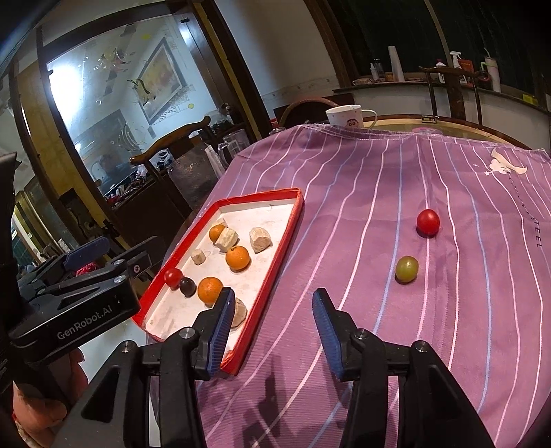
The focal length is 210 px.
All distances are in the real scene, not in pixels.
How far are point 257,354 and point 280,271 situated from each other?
11.0 centimetres

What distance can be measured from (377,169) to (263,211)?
0.242m

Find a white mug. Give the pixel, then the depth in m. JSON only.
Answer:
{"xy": [346, 114], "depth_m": 0.457}

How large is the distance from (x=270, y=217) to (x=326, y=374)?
273mm

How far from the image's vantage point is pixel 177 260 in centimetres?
35.3

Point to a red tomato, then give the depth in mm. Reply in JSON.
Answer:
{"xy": [173, 276], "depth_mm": 310}

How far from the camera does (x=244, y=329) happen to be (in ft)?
0.625

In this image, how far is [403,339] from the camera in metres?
0.146

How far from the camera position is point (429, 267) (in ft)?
0.603

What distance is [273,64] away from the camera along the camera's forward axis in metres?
1.428

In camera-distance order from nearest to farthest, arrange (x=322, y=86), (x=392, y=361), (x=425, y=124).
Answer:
(x=392, y=361) → (x=425, y=124) → (x=322, y=86)

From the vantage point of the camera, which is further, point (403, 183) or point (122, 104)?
point (122, 104)

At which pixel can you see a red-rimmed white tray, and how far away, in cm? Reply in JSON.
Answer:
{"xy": [276, 262], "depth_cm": 25.3}

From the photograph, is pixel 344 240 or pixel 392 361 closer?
pixel 392 361

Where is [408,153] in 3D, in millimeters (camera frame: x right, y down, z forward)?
(288, -179, 354)

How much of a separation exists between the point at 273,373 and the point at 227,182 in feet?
1.518

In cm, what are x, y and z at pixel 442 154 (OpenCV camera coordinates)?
(37.6, -18.4, 32.6)

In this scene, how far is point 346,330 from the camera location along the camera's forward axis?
80 mm

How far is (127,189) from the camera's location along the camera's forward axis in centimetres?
109.4

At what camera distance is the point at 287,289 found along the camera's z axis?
24.1 centimetres

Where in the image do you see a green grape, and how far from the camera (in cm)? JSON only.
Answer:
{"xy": [407, 270], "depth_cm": 18.0}
